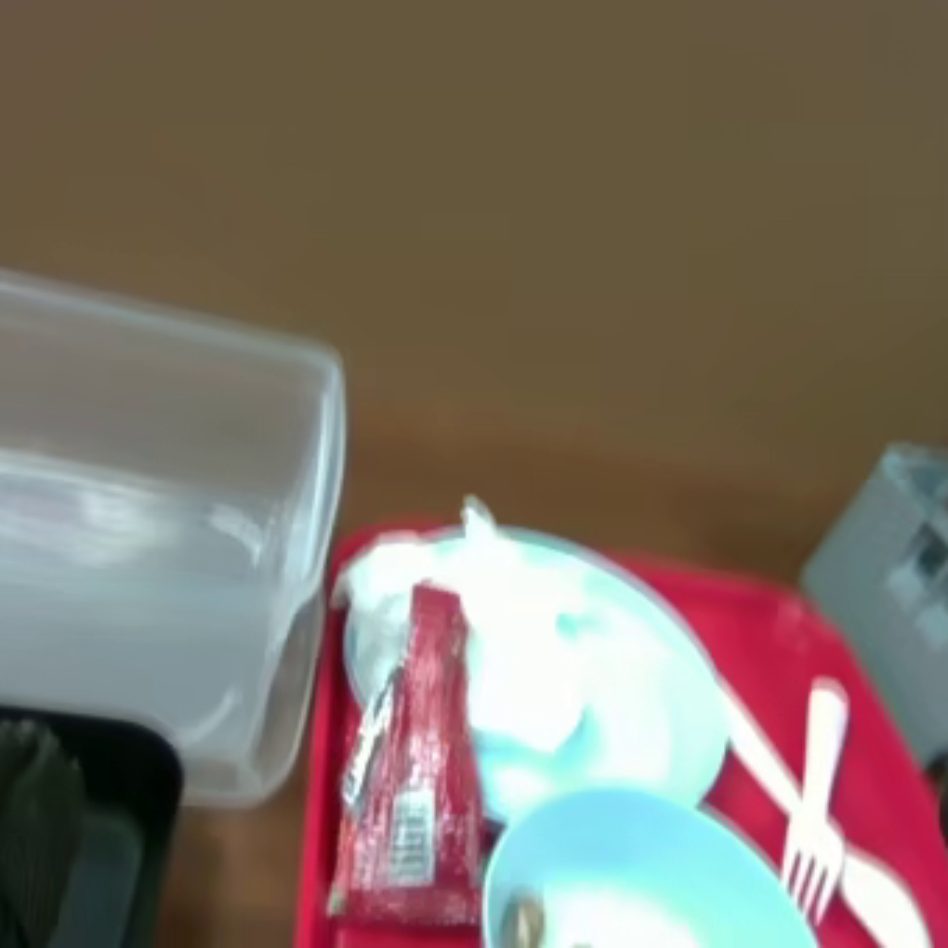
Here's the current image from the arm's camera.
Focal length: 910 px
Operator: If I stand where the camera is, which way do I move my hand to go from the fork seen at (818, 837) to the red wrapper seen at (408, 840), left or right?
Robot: left
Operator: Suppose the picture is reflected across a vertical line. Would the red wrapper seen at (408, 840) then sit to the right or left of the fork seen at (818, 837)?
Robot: right
